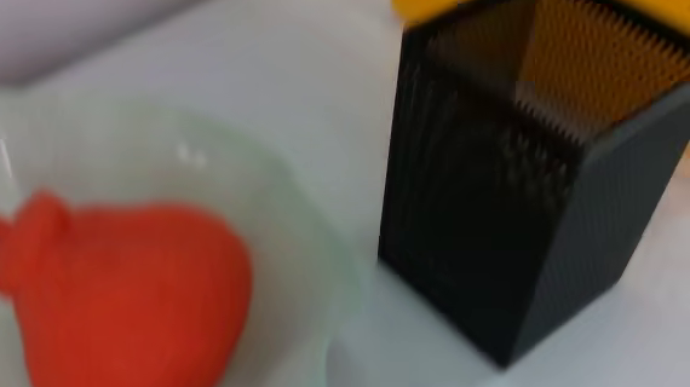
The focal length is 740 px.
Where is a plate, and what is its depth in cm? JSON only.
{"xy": [303, 290], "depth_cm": 26.0}
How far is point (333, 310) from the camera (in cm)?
24.2
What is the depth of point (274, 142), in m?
0.37
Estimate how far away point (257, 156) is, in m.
0.29
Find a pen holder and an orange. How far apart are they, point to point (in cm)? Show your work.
Pen holder: at (519, 206), depth ≈ 22.9 cm
Orange: at (121, 313), depth ≈ 22.5 cm
Difference in the image plane ≈ 12.6 cm
Depth difference = 22.9 - 22.5 = 0.4 cm
Distance = sqrt(difference in the image plane^2 + depth difference^2) = sqrt(12.6^2 + 0.4^2) = 12.6 cm
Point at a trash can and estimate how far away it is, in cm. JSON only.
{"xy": [472, 180], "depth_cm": 24.2}
